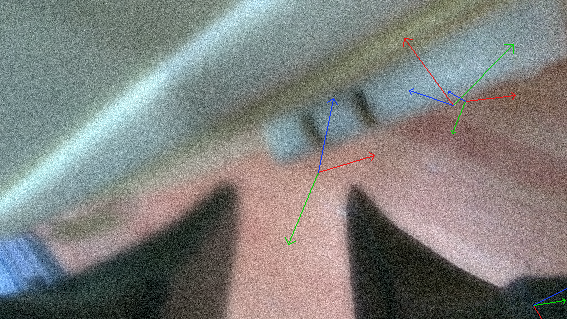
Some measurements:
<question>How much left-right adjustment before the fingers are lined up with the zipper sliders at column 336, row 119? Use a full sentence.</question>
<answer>The side offset from the fingertips to the zipper sliders at column 336, row 119 works out to 0.5 inches right.</answer>
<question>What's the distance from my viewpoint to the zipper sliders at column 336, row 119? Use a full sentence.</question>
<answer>From where the picture was taken, the zipper sliders at column 336, row 119 is about 4.5 inches away.</answer>
